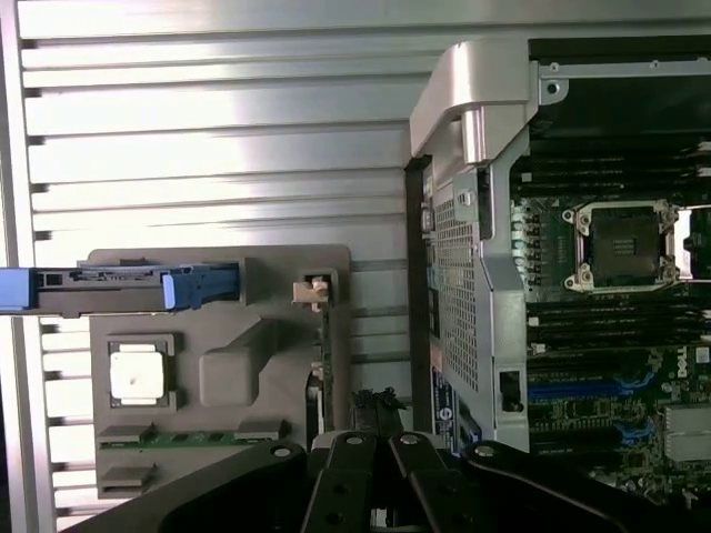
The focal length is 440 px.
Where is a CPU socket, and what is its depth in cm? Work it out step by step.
Location: (623, 238)
Edges: (575, 248), (673, 245)
Size in the image = sqrt((673 - 575)**2 + (248 - 245)**2) = 98 px
Physical size ~ 8.2 cm
Depth = focal length * physical size / size in the image = 440 * 8.2 / 98 = 36.8 cm
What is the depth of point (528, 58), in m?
0.203
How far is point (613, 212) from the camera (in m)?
0.357
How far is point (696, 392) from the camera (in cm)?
36.6
